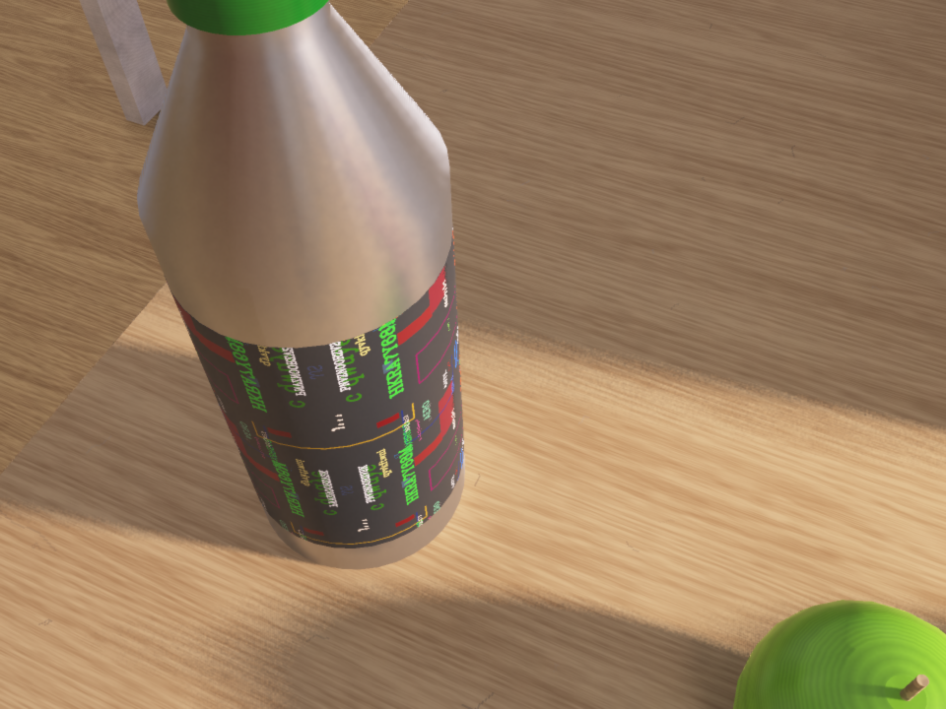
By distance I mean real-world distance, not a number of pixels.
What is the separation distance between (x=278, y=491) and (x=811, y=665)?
140 millimetres

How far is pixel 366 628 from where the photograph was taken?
272 mm

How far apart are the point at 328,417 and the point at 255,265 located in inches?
1.97

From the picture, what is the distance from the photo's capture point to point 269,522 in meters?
0.291

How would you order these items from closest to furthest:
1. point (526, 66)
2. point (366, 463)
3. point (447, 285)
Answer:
1. point (447, 285)
2. point (366, 463)
3. point (526, 66)

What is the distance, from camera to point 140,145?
4.823ft

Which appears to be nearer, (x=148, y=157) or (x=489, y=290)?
(x=148, y=157)

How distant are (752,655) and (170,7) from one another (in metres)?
0.196

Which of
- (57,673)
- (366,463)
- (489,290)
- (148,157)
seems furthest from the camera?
(489,290)

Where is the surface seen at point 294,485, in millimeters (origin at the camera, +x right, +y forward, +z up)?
(-47, 244, -35)

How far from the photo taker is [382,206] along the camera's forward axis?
180mm

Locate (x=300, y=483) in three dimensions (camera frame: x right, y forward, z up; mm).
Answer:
(-45, 242, -33)

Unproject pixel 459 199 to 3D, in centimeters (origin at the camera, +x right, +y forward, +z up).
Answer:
(-0.5, 37.9, 6.3)

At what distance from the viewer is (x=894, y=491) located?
0.295m

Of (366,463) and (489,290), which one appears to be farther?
(489,290)

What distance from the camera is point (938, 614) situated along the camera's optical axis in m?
0.271

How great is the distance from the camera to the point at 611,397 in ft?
1.047

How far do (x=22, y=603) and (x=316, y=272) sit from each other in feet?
0.560

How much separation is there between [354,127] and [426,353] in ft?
0.203

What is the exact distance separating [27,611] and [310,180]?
0.600 ft

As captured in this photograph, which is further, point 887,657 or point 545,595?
point 545,595

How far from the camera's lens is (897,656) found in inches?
8.21

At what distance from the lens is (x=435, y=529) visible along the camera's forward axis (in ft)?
0.934
